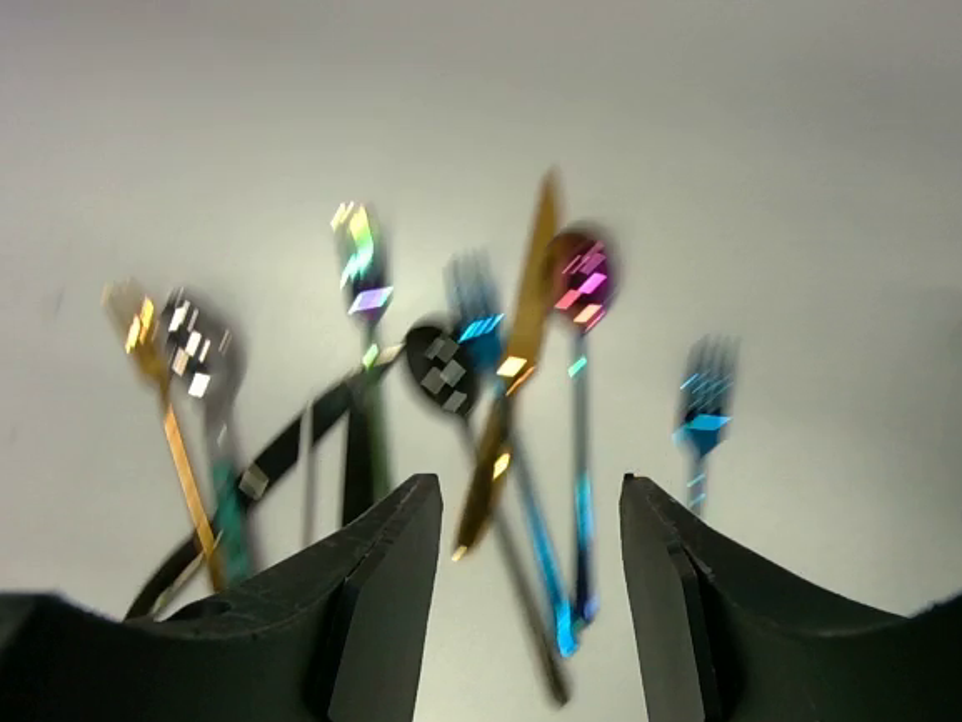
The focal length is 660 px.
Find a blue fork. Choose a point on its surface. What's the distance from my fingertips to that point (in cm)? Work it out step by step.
Where the fingertips would meet: at (527, 489), depth ≈ 14.9 cm
Blue fork: at (712, 357), depth ≈ 34.9 cm
Ahead = object depth - fingertip depth = 34.9 - 14.9 = 20.0 cm
Right of the fingertips ≈ 9.8 cm
Down from the fingertips ≈ -4.2 cm
Distance = √(ahead² + right² + down²) = √(20.0² + 9.8² + (-4.2)²) = 22.7 cm
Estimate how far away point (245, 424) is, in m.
0.366
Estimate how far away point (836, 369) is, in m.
0.343
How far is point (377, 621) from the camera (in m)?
0.093
